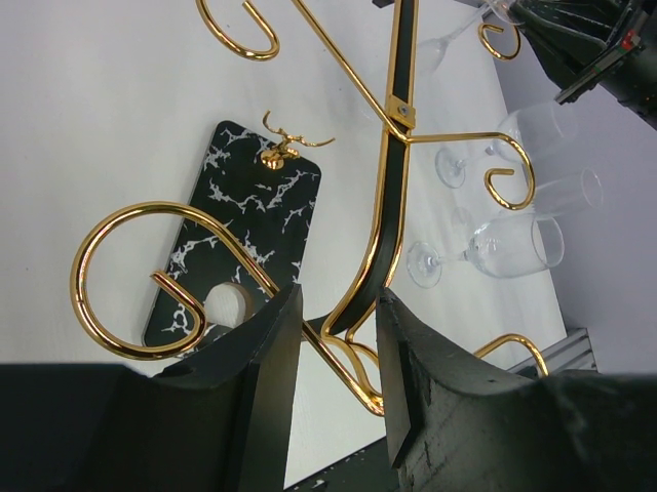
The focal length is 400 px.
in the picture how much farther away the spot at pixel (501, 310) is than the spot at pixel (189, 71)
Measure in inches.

8.9

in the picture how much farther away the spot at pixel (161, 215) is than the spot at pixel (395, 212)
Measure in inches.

7.9

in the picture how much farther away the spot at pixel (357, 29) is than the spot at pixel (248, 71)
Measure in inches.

4.8

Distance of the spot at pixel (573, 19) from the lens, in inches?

12.9

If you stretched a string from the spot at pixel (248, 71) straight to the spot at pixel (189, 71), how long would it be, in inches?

3.0

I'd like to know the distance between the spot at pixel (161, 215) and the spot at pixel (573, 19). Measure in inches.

16.3

